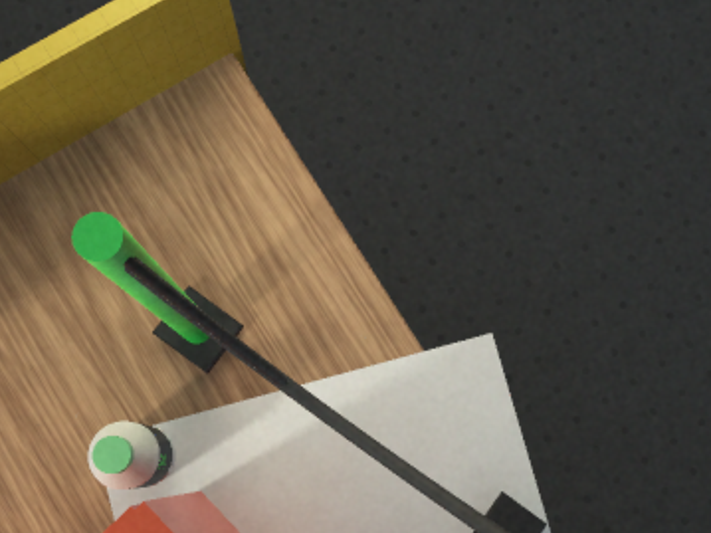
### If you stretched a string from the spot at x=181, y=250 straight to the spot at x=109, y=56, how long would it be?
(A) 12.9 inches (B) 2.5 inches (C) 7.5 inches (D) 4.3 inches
C

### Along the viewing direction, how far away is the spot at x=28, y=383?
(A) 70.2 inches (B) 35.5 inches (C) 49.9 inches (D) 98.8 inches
B

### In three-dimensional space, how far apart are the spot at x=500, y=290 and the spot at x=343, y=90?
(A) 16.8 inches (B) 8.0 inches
A

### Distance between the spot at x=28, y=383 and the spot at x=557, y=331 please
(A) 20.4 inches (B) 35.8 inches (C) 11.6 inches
B

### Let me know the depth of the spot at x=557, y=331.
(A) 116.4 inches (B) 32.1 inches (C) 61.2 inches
C

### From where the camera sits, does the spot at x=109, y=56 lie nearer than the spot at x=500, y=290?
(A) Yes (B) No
A

